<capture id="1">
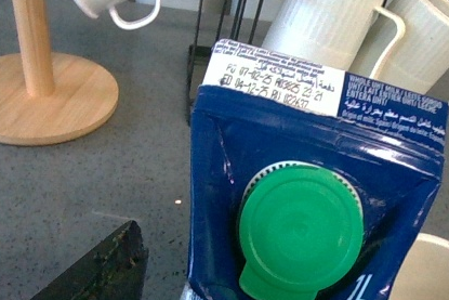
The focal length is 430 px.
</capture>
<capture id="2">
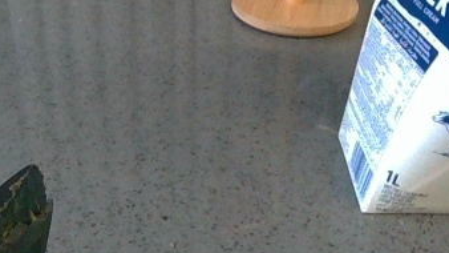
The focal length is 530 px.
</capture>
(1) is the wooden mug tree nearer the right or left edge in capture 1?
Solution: left
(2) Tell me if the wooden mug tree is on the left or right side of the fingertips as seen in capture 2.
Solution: right
